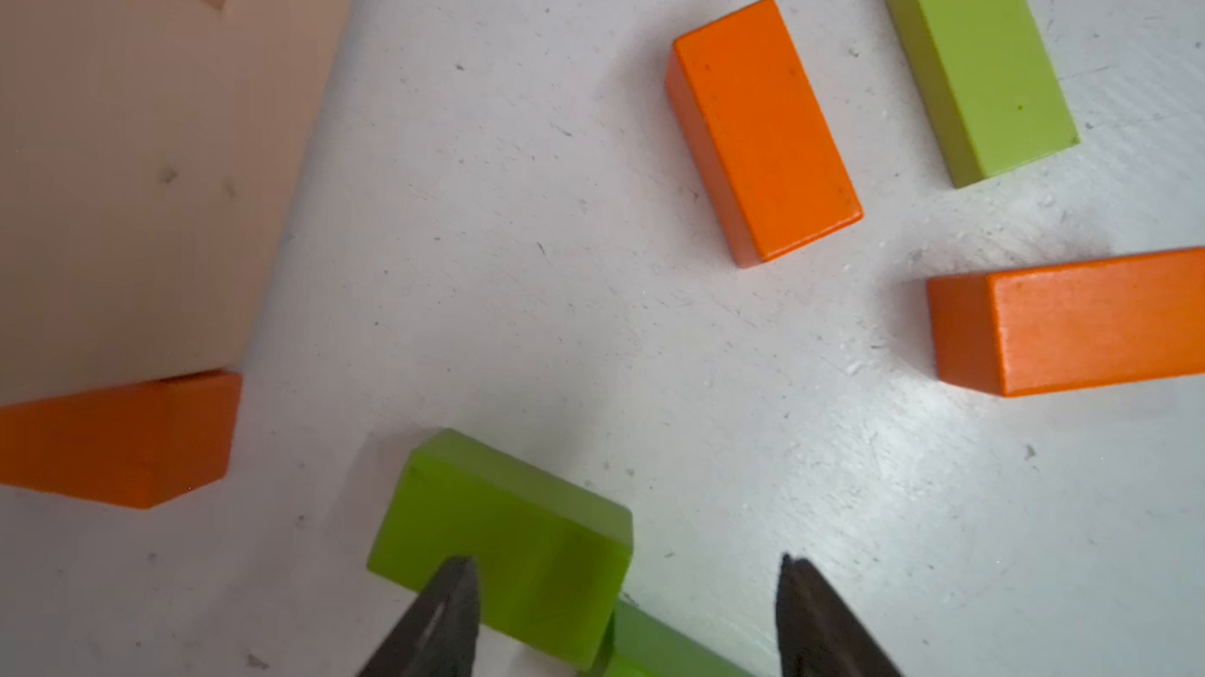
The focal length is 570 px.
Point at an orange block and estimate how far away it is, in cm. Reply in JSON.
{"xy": [735, 83], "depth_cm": 14.7}
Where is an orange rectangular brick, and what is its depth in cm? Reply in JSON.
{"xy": [136, 443], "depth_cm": 14.2}
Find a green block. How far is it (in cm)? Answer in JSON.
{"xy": [963, 19], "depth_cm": 16.3}
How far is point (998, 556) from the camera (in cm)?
16.8
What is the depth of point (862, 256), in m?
0.173
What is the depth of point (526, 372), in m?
0.172
